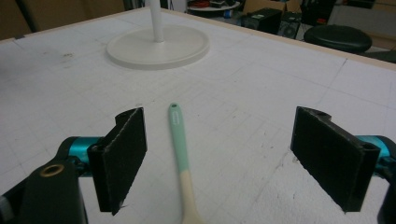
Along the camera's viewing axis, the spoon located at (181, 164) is 0.20 metres out.
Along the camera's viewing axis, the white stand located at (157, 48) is 0.39 metres out.
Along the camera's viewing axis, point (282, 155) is 0.21 metres out.
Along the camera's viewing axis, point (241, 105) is 0.27 metres out.
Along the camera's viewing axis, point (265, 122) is 0.25 metres out.
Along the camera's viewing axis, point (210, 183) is 0.18 metres out.
